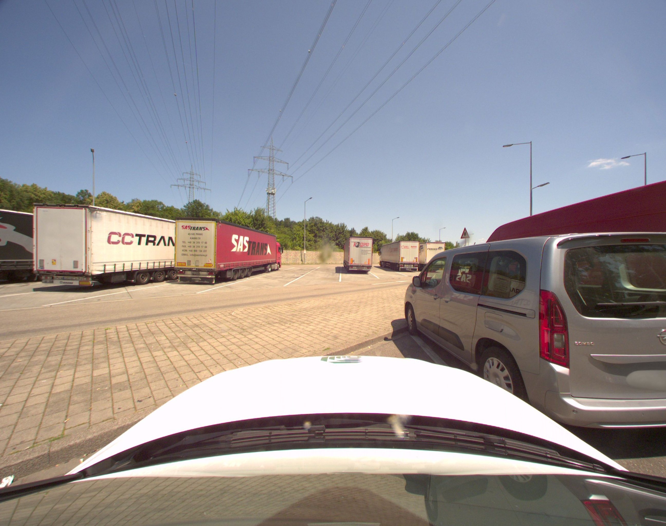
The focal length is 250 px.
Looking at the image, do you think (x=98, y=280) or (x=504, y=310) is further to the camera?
(x=98, y=280)

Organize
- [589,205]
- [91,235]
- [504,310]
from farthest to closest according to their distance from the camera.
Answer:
[91,235] > [589,205] > [504,310]

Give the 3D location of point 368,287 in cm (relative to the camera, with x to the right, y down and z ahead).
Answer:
(173, 146, 1408)

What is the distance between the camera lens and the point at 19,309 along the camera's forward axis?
8.36 m

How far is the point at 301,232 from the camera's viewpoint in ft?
171

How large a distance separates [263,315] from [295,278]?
1415 centimetres

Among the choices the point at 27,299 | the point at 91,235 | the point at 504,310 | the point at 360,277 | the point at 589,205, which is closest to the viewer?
the point at 504,310

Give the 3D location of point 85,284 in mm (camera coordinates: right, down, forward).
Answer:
(-11866, 1066, 11728)

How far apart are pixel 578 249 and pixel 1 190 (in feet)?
413

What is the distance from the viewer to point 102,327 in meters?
5.77

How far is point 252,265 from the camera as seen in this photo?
2114 cm

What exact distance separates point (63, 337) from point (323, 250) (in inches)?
2031

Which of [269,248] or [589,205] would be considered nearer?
[589,205]

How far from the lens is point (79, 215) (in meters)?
11.3

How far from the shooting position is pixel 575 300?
6.58 feet

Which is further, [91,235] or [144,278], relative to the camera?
[144,278]

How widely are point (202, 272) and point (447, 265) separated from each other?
15.3 m

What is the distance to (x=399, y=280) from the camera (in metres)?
19.3

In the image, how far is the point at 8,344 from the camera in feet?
13.6

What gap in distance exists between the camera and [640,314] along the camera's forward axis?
6.57 ft

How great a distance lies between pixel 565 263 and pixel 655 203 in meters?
2.51

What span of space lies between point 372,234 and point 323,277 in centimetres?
5157

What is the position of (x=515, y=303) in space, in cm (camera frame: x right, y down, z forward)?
(165, 39, 231)
